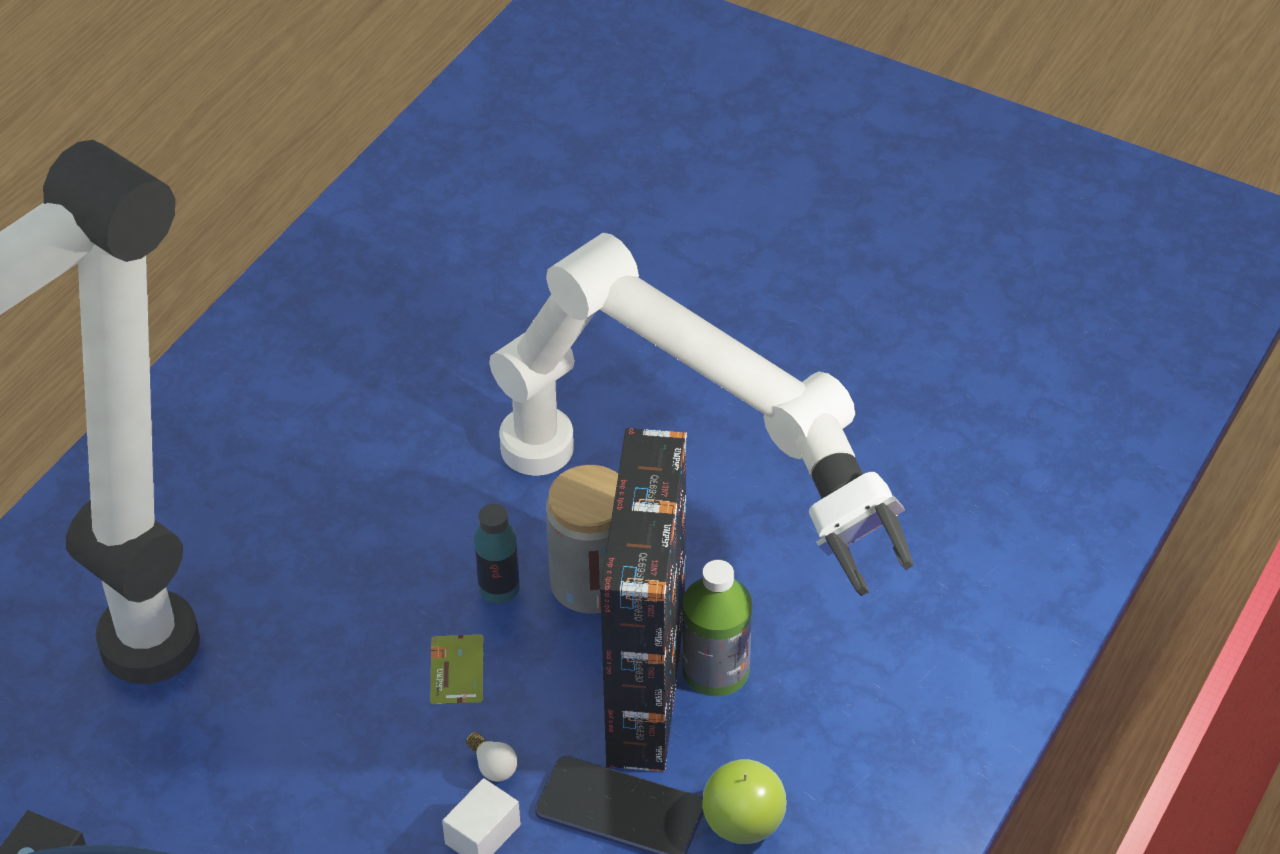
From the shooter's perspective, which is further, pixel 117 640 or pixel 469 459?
pixel 469 459

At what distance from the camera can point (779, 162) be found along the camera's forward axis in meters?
2.990

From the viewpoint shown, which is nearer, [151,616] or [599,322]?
[151,616]

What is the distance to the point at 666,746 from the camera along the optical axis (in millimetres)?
2377

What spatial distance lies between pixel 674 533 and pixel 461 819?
347 millimetres

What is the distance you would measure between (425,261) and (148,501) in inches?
25.86

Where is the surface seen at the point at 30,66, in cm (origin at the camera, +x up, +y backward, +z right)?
(63.9, -425.3, -108.1)

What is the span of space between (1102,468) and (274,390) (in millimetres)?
936

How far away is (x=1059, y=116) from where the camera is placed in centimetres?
413.9

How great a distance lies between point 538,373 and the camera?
2.535 metres

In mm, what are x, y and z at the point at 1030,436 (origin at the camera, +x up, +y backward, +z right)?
(-11, -2679, 436)

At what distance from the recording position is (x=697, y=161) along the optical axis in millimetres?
2993

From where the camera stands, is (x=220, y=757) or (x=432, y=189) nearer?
(x=220, y=757)

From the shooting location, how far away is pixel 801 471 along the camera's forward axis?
104.24 inches

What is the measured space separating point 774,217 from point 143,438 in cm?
95.3

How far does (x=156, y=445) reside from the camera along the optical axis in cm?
268.2

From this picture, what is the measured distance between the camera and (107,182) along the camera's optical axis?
81.33 inches
